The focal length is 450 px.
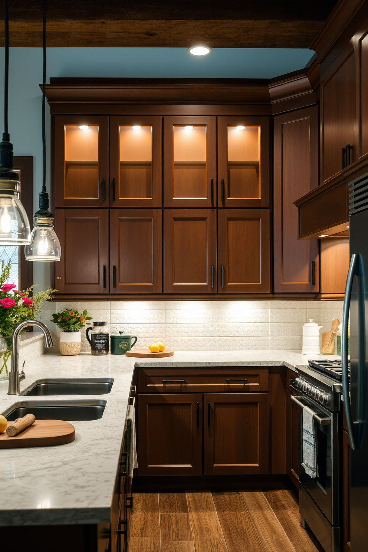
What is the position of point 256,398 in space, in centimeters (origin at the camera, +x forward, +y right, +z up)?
(319, 51, -87)

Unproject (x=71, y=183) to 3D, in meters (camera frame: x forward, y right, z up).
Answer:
(3.47, -0.87, 0.72)

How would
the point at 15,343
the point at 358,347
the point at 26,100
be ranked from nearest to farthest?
the point at 358,347 → the point at 15,343 → the point at 26,100

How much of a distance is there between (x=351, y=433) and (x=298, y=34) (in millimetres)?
2536

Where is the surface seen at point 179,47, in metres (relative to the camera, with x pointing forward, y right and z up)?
(3.21, -0.03, 1.64)

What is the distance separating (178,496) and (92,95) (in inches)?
117

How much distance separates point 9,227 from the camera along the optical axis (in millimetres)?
1305

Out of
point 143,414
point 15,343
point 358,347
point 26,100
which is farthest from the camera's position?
point 26,100

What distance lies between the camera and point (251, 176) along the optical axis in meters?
3.50

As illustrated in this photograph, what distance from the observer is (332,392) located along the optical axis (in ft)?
7.36

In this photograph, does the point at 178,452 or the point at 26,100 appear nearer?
the point at 178,452

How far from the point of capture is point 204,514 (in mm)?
2840

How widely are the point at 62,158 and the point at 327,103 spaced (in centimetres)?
194

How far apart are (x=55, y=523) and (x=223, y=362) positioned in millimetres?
2235

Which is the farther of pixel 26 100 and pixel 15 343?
pixel 26 100

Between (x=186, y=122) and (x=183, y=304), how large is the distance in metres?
1.44

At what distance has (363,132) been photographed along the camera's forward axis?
222 centimetres

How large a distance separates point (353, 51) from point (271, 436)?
247 centimetres

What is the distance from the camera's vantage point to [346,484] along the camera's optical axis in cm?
218

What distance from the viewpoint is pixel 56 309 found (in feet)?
12.3

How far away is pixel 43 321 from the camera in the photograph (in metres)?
3.74

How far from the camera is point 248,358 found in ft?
10.8
